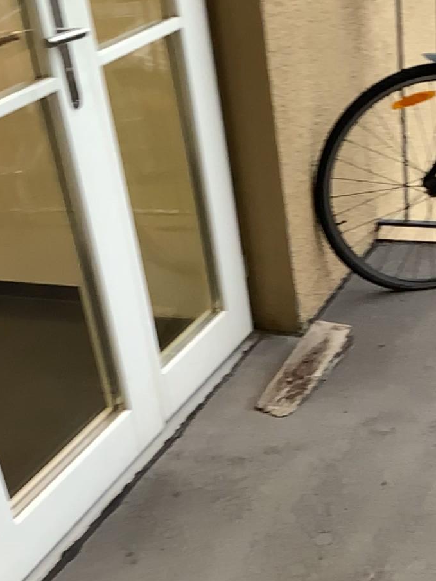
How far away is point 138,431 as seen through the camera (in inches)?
96.8

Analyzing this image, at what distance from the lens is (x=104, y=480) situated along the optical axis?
7.61 feet

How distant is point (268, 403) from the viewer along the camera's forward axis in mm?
2646

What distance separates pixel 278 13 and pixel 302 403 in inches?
39.9

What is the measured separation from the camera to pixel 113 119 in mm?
3060

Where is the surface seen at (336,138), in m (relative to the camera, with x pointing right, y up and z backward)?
(0.33, 0.43, -2.91)

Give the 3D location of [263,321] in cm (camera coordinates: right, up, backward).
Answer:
(13, -9, -295)

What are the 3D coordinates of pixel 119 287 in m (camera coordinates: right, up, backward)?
(-0.22, 0.00, -2.33)

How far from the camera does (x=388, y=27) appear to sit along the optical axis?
10.6 ft

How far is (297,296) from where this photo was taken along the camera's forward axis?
2975mm

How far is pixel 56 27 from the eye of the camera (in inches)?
83.5

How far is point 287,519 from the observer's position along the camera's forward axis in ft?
7.24

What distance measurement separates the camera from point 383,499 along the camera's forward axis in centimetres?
221
